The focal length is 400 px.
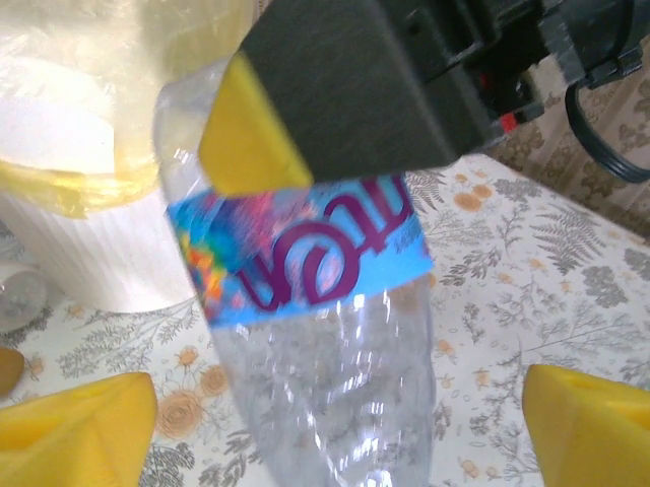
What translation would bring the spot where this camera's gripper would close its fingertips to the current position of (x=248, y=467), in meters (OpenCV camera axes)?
(-0.068, 0.150, 0.230)

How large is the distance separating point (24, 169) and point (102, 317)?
0.199 meters

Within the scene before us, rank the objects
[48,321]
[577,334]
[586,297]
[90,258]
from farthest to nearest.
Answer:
[586,297] > [577,334] > [48,321] > [90,258]

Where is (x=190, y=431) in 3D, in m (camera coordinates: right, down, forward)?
(-0.119, 0.162, 0.339)

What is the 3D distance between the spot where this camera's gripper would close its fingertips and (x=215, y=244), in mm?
59

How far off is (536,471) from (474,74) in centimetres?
36.6

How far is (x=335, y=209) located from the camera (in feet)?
0.374

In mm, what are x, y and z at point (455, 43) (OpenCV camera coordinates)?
(30, -47, 92)

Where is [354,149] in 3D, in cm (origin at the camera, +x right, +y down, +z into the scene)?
(0.6, -2.2, 9.2)

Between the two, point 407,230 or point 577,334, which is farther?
point 577,334

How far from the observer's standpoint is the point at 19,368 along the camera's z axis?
1.133 ft

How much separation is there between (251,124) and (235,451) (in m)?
0.319

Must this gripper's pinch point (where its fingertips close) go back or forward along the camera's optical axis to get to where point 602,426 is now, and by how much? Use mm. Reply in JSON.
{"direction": "back", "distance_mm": 28}

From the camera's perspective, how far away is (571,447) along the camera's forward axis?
0.247ft

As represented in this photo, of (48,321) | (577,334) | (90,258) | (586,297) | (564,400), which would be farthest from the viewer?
(586,297)

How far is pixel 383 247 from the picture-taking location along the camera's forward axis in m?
0.116

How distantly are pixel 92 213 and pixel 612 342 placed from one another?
533 mm

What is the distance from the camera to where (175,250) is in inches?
14.08

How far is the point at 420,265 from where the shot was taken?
12.2 centimetres

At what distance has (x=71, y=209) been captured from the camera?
270 millimetres

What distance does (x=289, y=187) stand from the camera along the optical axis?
9.6cm

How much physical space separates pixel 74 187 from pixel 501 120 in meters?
0.260

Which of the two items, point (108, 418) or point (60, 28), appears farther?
point (60, 28)

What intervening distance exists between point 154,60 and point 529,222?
524 mm

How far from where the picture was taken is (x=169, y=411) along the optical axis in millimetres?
348

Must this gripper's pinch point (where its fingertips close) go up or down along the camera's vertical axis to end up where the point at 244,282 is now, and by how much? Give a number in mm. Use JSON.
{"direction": "up", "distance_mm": 22}
